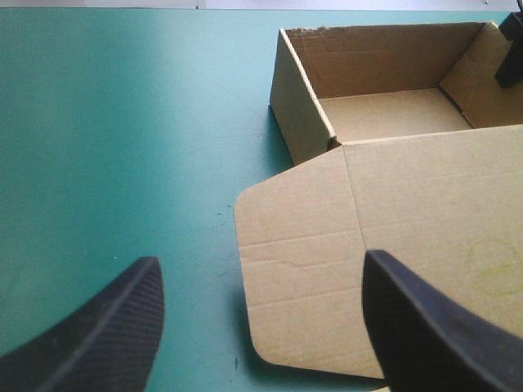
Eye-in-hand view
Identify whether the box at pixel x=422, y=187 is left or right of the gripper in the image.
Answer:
Right
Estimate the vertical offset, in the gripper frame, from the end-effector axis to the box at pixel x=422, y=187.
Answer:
3.4 centimetres down
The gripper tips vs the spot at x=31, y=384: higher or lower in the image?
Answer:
Higher
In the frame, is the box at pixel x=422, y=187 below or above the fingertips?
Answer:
Above
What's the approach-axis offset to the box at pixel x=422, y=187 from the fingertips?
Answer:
15.6 centimetres
